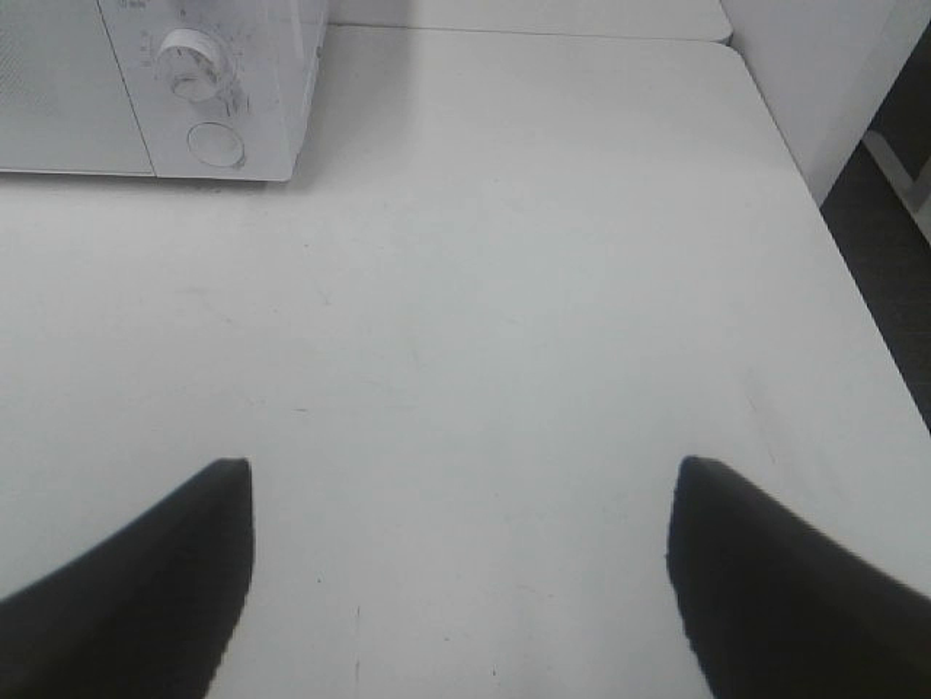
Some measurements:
<question>quick check: the round button left or right of the tool tip</question>
<answer>left</answer>
<question>quick check: the microwave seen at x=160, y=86 left or right of the tool tip</question>
<answer>left</answer>
<question>How far does the arm still need to advance before the fingertips are even with the microwave, in m? Digits only.</question>
<answer>0.373</answer>
